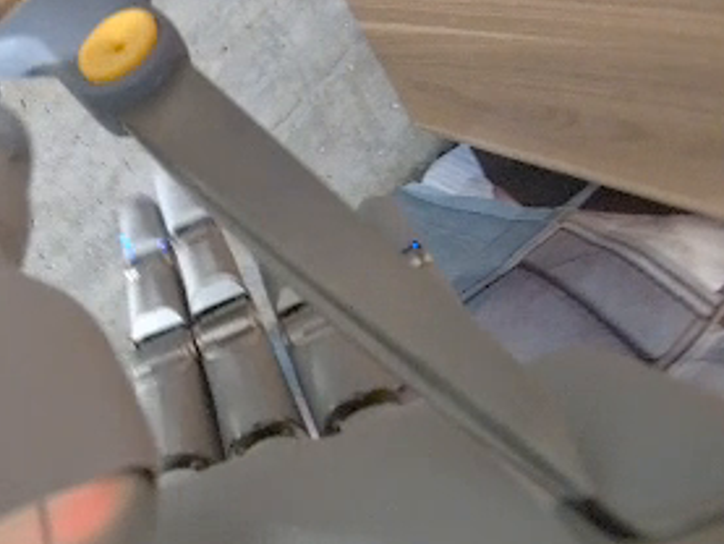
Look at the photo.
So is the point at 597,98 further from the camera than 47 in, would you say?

no

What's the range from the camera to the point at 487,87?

28.1 in

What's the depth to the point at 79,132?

25.3 in

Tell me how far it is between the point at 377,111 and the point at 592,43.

13.7 in

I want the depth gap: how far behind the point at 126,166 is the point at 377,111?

7.1 in

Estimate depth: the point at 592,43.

22.2 in

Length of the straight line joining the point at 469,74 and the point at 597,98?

5.9 in

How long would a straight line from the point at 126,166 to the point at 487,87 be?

16.4 in

